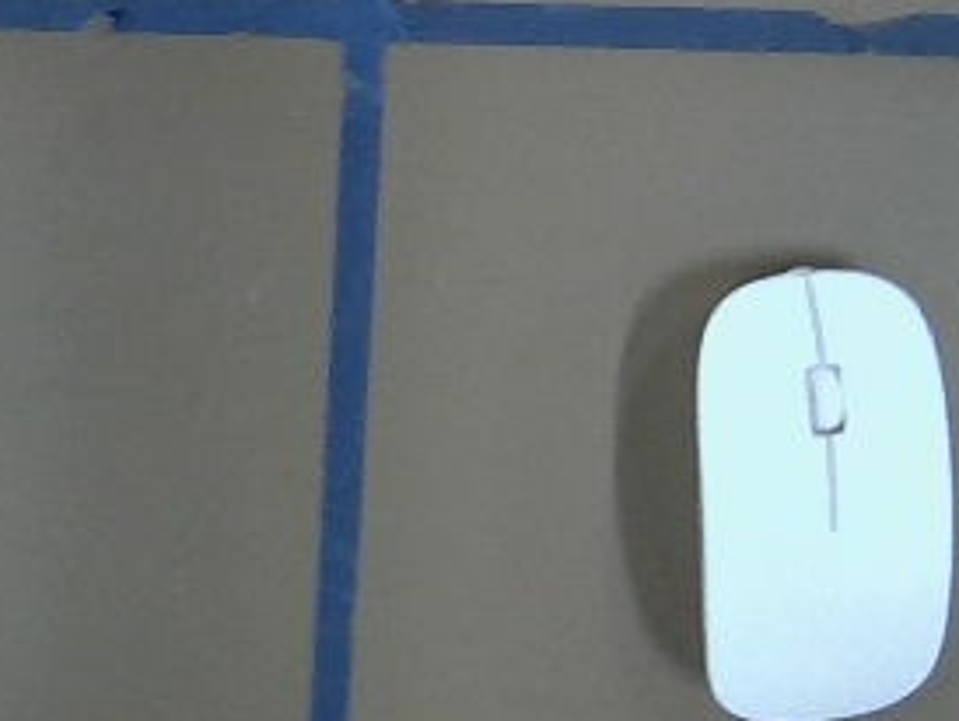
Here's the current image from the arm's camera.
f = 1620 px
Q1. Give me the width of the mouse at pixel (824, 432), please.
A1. I'd estimate 5.7 cm.

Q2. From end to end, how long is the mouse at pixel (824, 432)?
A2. It comes to about 10.8 cm.

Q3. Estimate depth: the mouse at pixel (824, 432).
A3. It's roughly 36.8 cm from the lens.

